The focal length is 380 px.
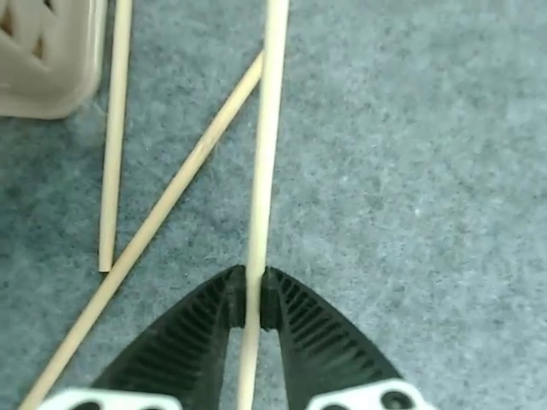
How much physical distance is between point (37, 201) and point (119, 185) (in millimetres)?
31

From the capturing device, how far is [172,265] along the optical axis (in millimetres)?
147

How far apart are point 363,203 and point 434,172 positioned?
3.1 centimetres

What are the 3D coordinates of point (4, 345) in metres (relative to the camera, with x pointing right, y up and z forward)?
(-0.103, -0.052, 0.142)

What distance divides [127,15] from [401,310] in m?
0.16

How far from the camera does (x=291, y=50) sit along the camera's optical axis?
154 millimetres

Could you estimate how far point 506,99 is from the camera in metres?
0.16

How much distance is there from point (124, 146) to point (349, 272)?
0.10m

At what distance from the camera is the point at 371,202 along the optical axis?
0.499ft

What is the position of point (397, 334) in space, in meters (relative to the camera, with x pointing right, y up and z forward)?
(0.045, -0.050, 0.150)

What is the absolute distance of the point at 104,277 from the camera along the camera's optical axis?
5.71 inches

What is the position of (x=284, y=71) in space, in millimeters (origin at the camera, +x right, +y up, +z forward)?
(1, 53, 153)

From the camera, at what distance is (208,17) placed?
153 millimetres

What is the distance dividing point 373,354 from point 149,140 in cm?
11.1

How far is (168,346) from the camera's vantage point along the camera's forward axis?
89 millimetres

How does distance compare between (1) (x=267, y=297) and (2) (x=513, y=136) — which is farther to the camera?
(2) (x=513, y=136)

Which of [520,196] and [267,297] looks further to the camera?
[520,196]

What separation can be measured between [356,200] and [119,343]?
0.345 feet

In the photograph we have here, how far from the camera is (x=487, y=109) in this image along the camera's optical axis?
157 mm

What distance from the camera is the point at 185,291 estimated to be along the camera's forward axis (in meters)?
0.15
